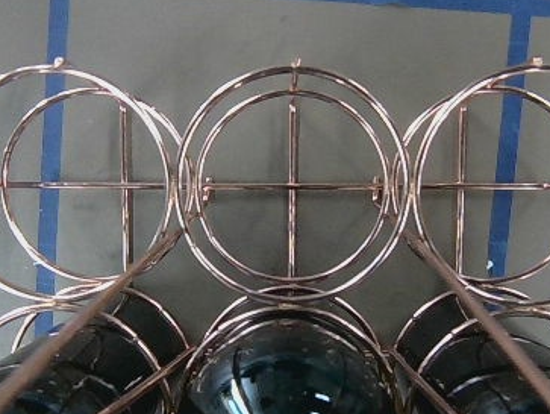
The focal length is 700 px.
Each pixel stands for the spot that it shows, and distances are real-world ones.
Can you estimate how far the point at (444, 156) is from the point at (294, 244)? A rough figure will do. The point at (294, 244) and the point at (444, 156) sit about 4 inches from each other.
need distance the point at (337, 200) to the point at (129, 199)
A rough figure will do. Going straight from the point at (337, 200) to the point at (129, 199) covers 5 inches.
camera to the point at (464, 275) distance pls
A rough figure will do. The z-distance from the camera to the point at (464, 275) is 16 inches.
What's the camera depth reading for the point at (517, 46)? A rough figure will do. The camera sees the point at (517, 46) at a depth of 16 inches.
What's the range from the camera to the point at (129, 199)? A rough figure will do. The image puts the point at (129, 199) at a depth of 16 inches.
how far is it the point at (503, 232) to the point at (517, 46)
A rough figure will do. The point at (517, 46) lies at a distance from the point at (503, 232) of about 4 inches.
